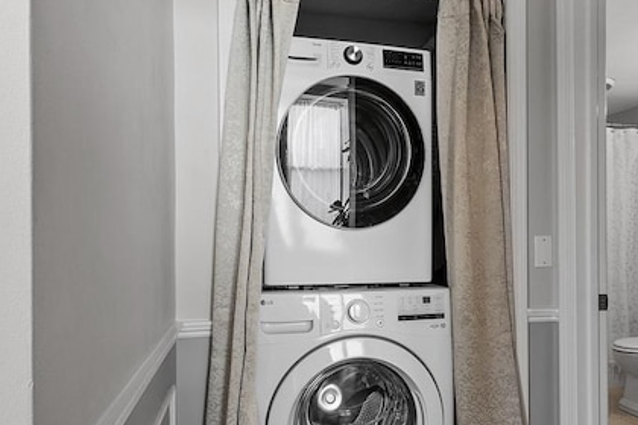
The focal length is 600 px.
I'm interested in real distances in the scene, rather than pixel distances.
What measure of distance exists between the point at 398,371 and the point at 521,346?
507 mm

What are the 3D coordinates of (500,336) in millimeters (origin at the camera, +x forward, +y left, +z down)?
(2032, -640, 437)

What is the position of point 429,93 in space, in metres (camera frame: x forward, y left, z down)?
(2.14, -0.40, -0.43)

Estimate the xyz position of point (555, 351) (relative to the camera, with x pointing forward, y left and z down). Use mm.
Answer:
(2139, -885, 522)

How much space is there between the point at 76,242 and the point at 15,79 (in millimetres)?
247

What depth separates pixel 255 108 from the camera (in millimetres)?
1958

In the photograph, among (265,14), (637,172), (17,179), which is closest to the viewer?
(17,179)

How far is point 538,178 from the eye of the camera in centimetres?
218

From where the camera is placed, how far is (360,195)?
212 cm

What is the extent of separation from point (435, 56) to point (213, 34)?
84cm

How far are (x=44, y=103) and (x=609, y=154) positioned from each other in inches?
184

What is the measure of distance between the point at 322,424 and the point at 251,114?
1.07 metres

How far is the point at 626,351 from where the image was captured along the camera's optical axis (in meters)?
3.91

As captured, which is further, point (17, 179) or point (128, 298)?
point (128, 298)

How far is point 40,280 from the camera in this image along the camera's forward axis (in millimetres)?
643

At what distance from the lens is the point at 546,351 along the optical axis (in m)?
2.15

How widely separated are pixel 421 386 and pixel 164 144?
3.68 feet

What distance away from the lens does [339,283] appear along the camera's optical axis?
203 cm

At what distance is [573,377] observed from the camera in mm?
2058

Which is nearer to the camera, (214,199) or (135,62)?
(135,62)

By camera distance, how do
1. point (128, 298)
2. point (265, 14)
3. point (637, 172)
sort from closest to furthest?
1. point (128, 298)
2. point (265, 14)
3. point (637, 172)

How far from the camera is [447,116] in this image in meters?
2.10

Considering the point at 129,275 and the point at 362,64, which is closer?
the point at 129,275
